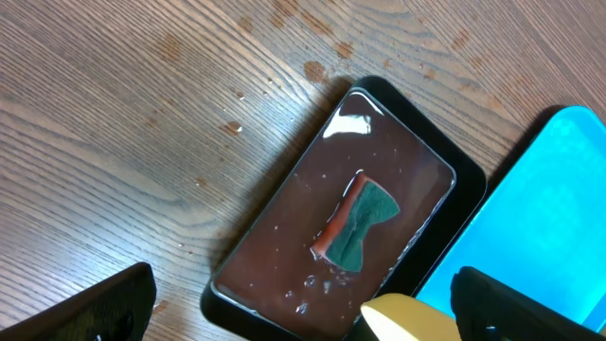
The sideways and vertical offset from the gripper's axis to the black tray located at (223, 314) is eighty millimetres to the left and one hundred ninety-one millimetres down.
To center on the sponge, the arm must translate right.
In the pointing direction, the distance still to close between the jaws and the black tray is one hundred forty-one millimetres.
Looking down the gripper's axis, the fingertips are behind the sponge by one hundred ninety millimetres.
